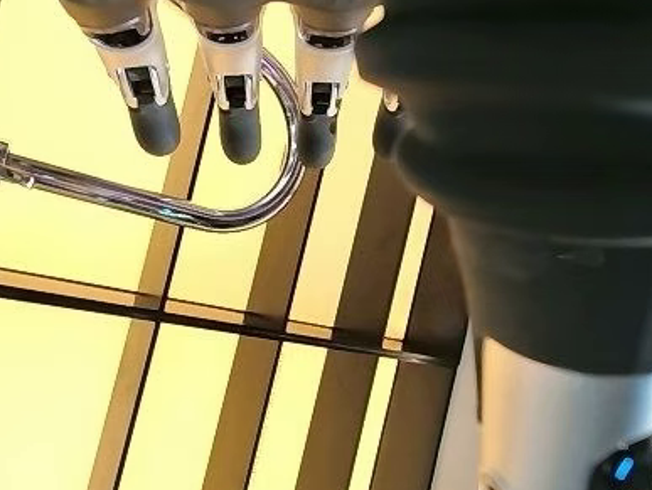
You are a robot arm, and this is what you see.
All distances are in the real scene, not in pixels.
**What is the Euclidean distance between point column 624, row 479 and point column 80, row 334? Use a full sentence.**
The real-world distance between point column 624, row 479 and point column 80, row 334 is approximately 76.6 centimetres.

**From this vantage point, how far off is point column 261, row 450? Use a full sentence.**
The range from the camera to point column 261, row 450 is 85.0 centimetres.

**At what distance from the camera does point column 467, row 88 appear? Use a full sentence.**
In camera coordinates, point column 467, row 88 has a depth of 5.8 centimetres.

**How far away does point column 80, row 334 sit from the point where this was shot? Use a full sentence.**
From the viewpoint of this photo, point column 80, row 334 is 72.5 centimetres away.

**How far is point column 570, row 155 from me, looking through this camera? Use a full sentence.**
The estimated depth of point column 570, row 155 from the camera is 5.8 centimetres.

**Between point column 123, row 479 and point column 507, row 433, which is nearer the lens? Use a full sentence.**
Between point column 507, row 433 and point column 123, row 479, the lens is nearest to point column 507, row 433.

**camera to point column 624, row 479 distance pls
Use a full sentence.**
Point column 624, row 479 appears at a camera distance of 7.4 centimetres.

